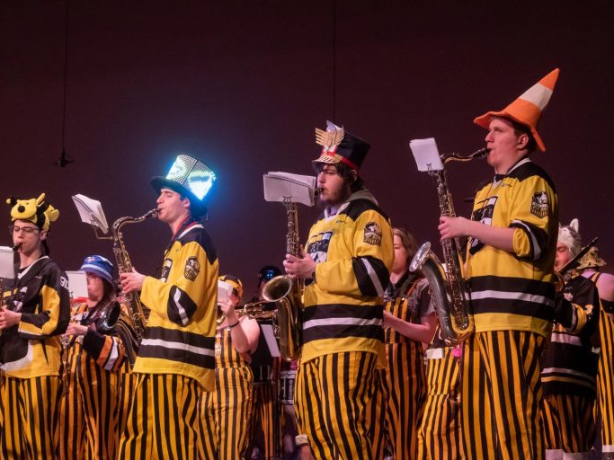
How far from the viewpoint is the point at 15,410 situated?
224 inches

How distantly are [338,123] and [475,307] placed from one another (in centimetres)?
610

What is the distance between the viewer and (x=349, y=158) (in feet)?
15.4

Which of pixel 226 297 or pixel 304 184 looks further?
pixel 226 297

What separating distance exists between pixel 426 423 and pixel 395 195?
4.34m

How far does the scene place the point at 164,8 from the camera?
10.9 meters

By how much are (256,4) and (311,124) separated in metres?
1.73

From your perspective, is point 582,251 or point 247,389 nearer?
point 582,251

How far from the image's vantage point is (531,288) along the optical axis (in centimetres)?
390

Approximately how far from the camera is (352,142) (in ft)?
15.5

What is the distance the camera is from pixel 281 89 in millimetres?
10336

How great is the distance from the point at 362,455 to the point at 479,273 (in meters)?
1.05

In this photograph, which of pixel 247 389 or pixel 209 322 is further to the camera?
pixel 247 389

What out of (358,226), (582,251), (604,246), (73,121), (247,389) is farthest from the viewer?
(73,121)

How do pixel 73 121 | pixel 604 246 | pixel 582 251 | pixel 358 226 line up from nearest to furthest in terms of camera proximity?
pixel 358 226, pixel 582 251, pixel 604 246, pixel 73 121

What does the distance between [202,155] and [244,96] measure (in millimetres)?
897

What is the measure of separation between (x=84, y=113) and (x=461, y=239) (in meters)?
7.17

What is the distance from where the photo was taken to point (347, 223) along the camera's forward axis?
14.9 ft

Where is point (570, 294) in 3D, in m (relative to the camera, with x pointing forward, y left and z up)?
(5.81, -1.80, -0.44)

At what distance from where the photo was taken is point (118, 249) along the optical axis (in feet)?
18.4

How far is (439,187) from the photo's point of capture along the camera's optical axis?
4488 millimetres

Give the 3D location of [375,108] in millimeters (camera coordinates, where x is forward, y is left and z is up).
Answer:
(9742, -782, 1394)

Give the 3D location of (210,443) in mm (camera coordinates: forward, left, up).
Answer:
(4918, 556, -1233)
